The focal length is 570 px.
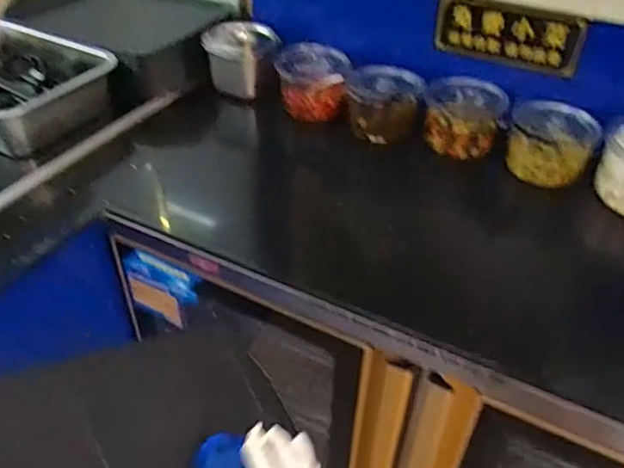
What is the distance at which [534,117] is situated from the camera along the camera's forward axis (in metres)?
0.88

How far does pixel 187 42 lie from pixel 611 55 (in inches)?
27.94

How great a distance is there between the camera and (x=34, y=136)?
0.92m

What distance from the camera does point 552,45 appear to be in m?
0.89

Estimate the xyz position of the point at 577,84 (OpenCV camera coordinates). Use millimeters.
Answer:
(424, -239, 917)

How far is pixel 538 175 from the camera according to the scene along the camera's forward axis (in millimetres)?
892

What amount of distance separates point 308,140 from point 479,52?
379mm

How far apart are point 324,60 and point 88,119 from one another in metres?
0.43

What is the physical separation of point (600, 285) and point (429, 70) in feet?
1.50

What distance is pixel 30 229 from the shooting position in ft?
2.64

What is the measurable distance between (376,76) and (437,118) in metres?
0.13

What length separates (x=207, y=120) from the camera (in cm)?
112.0

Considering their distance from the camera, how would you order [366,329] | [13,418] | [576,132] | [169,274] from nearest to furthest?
[13,418], [366,329], [576,132], [169,274]

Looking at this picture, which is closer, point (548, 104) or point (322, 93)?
point (548, 104)

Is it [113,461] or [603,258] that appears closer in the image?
[113,461]

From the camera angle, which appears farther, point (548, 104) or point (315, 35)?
point (315, 35)

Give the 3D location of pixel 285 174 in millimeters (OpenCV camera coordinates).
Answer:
(-58, -129, 1238)

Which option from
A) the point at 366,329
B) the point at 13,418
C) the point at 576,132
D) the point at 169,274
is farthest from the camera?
the point at 169,274

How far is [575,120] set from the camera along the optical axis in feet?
2.86

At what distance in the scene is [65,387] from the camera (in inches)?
15.65

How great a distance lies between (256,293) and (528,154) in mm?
471

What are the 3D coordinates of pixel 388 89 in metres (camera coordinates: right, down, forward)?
(0.126, -0.237, 0.942)

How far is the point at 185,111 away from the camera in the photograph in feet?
3.61
